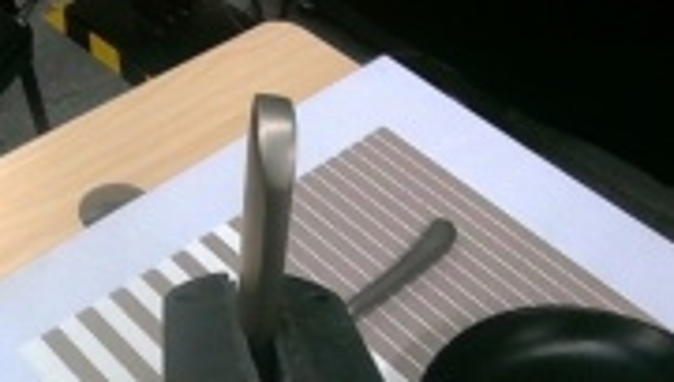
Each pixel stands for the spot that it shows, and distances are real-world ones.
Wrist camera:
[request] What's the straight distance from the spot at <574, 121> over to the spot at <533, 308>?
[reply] 121 centimeters
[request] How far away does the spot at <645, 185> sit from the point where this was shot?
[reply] 160 centimeters
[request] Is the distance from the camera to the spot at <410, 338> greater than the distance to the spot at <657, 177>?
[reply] No
